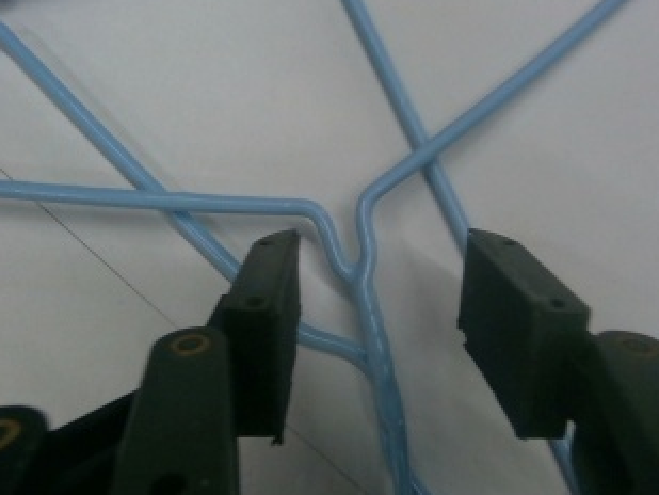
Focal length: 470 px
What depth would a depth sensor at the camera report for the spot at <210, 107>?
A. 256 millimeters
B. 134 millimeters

B

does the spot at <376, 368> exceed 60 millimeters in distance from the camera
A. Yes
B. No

A

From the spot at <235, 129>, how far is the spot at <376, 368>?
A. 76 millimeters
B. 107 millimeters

A

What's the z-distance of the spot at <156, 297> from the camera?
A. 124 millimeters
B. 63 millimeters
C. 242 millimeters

A

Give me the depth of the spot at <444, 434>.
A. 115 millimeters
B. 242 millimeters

A

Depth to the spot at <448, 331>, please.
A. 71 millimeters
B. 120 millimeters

B

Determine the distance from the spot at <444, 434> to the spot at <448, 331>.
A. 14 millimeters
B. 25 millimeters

B

